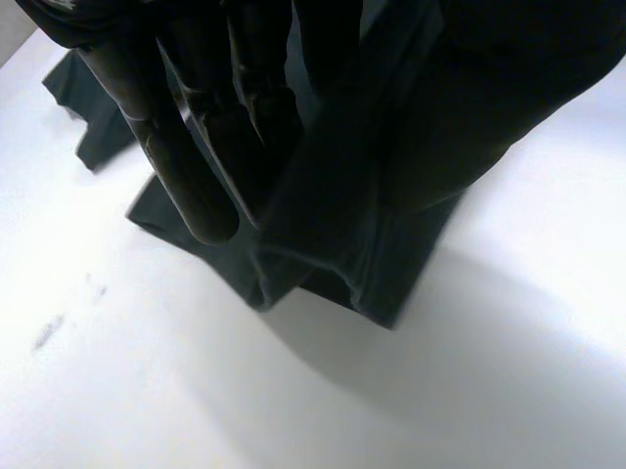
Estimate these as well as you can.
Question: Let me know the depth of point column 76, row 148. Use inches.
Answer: 18.6

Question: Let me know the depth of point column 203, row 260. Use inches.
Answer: 14.7

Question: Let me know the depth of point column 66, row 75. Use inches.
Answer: 19.4

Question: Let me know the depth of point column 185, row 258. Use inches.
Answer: 14.9

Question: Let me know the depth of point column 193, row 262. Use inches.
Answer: 14.8

